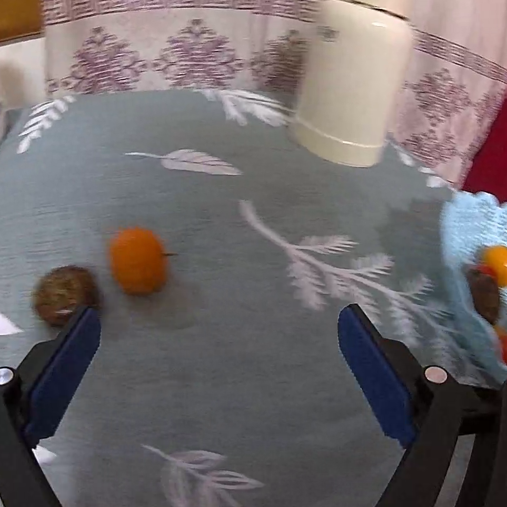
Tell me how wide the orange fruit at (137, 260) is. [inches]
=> Around 1.5 in, I'd say.
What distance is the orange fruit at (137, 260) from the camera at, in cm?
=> The orange fruit at (137, 260) sits about 17.9 cm away.
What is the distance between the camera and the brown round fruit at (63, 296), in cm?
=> 16.4 cm.
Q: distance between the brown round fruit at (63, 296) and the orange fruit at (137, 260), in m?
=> Somewhere around 0.048 m.
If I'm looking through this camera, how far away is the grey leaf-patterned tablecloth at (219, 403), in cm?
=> The camera is 14.7 cm from the grey leaf-patterned tablecloth at (219, 403).
